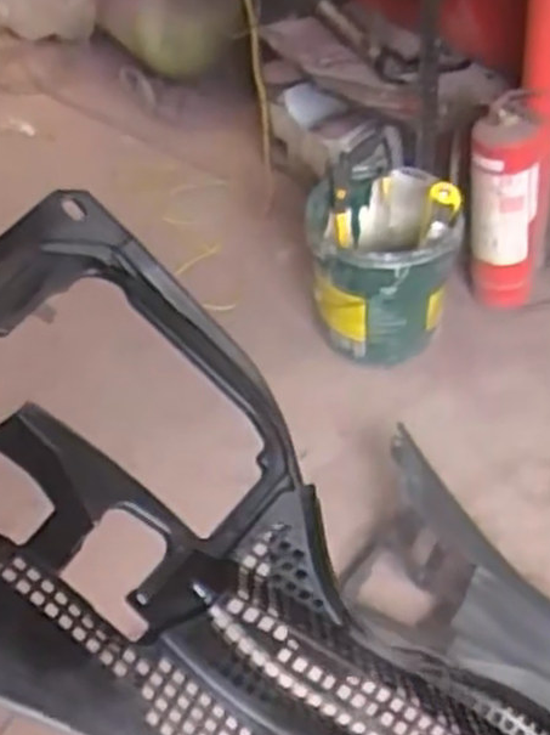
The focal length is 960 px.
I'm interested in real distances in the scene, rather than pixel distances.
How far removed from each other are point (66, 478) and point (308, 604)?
14.4 cm

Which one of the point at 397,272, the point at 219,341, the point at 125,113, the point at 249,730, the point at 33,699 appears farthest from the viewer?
the point at 125,113

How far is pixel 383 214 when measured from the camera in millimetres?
1954

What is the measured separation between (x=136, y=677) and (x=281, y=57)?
1.957 metres

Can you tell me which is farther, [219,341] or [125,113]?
[125,113]

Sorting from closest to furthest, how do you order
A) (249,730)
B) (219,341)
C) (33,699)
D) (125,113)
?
(33,699)
(249,730)
(219,341)
(125,113)

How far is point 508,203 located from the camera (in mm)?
1810

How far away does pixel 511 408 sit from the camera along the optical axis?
180.6 centimetres

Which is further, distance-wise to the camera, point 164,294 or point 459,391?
point 459,391

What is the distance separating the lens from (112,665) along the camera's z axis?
45.8 centimetres

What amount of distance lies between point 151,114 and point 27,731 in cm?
184.9

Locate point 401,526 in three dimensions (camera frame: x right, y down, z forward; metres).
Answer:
(0.204, 0.256, 1.544)

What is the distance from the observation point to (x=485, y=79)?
76.32 inches

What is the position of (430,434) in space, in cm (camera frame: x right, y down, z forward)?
(28.7, 12.2, 175.8)

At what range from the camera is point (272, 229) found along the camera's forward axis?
2.274m

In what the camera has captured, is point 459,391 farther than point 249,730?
Yes

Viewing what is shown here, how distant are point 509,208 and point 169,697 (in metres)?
1.524

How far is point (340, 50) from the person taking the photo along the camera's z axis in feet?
6.941

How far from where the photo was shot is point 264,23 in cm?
215.5

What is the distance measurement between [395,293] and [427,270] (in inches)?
4.17

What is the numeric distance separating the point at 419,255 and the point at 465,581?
60.1 cm

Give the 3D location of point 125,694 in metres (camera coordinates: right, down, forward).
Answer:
(-0.070, 0.153, 0.455)

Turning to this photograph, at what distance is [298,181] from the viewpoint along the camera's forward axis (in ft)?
7.974
